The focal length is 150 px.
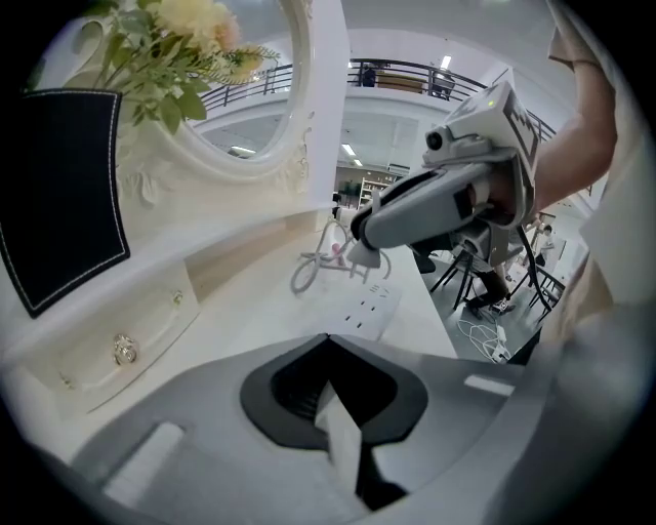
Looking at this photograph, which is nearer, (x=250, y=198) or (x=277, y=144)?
(x=250, y=198)

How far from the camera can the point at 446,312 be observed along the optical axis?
1655mm

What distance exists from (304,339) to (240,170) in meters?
0.323

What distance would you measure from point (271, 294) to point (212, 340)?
94mm

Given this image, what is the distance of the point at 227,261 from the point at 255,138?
32.6 cm

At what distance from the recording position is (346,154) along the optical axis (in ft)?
13.574

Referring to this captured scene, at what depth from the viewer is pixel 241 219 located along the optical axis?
198 millimetres

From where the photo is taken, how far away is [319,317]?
174 millimetres

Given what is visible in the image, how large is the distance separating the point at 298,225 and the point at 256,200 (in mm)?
151

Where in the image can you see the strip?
(374, 305)

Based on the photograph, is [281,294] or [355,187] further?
[355,187]

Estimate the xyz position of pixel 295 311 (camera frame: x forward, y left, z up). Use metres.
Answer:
(0.182, 0.040, -0.063)

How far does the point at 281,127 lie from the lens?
0.385 m

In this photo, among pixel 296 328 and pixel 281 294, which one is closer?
pixel 296 328

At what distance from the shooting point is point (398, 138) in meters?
2.876

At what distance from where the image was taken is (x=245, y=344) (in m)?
0.133

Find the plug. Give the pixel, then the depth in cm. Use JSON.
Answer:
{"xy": [366, 256], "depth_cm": 11.5}

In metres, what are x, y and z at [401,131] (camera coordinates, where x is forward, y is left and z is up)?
(2.508, -1.534, 2.703)

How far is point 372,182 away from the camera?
4476 millimetres
